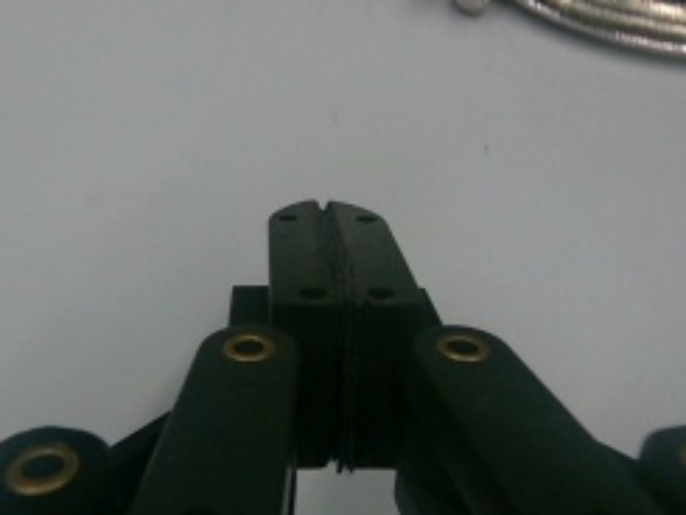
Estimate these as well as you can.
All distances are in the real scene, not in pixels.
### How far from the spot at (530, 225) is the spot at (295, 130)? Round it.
Roughly 7 centimetres in a straight line.

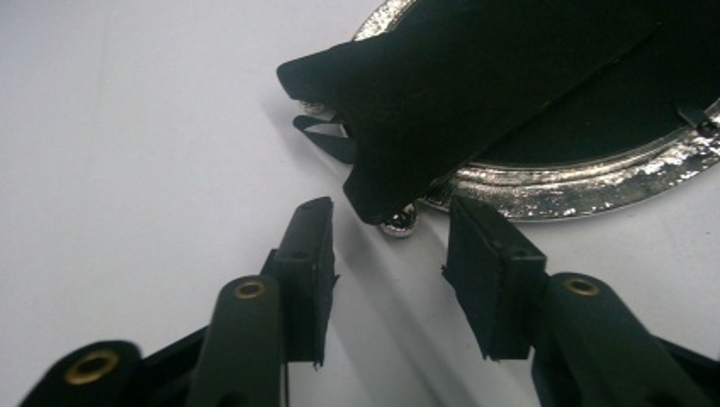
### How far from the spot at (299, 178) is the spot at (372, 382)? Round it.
Roughly 7 centimetres in a straight line.

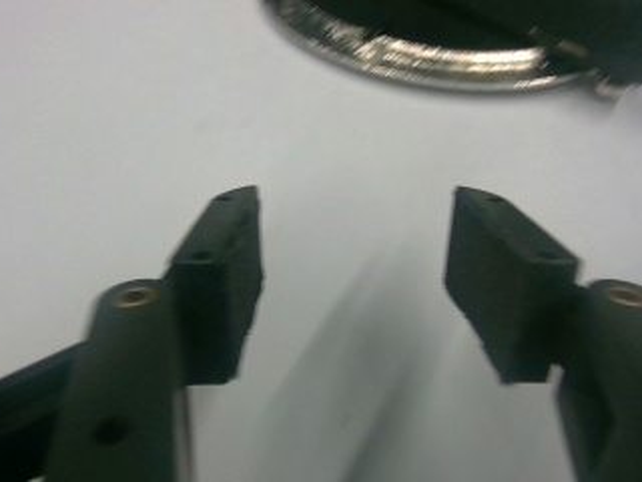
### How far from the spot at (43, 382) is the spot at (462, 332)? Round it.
Roughly 10 centimetres in a straight line.

